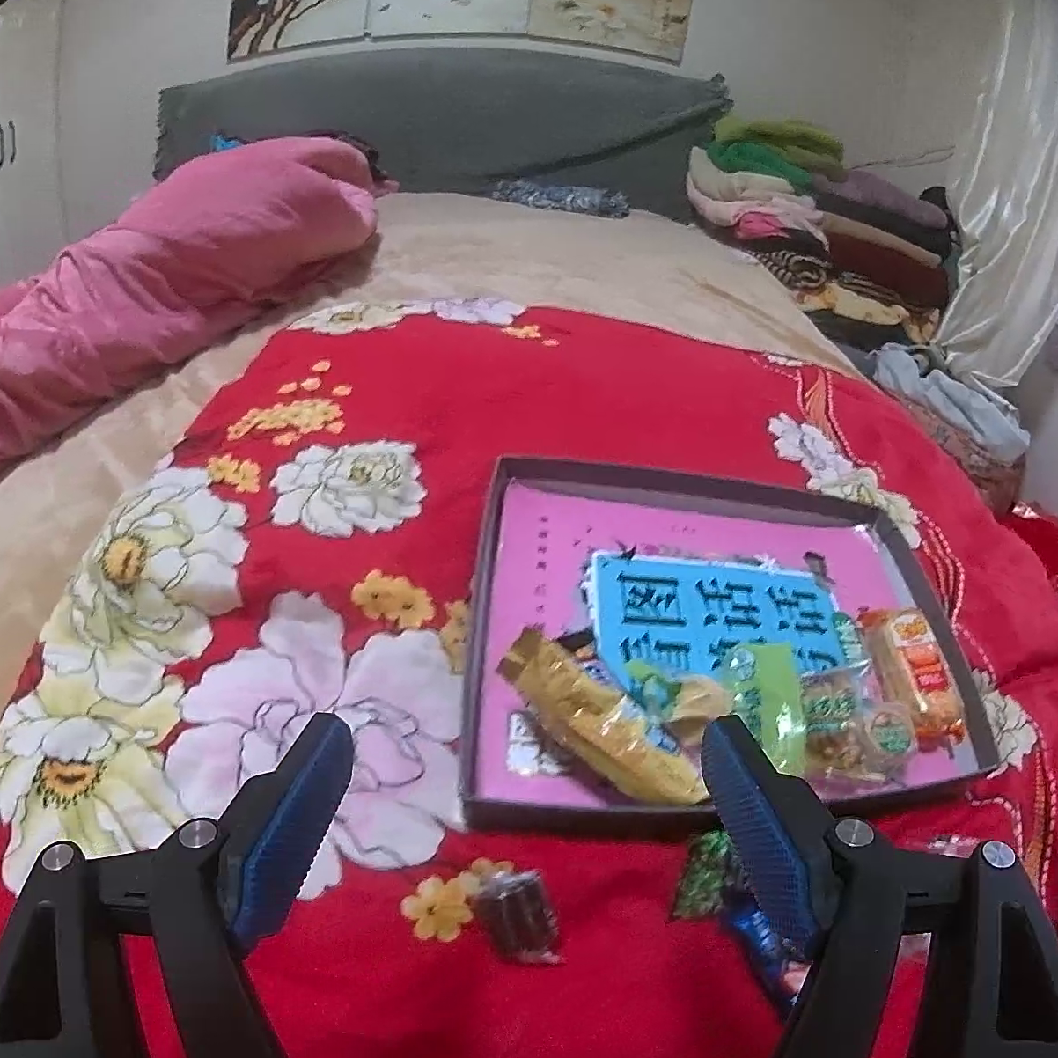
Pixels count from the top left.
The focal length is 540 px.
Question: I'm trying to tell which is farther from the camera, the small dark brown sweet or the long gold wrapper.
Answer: long gold wrapper

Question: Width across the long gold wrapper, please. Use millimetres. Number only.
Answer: 32

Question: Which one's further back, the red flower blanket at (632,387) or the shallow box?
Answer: red flower blanket

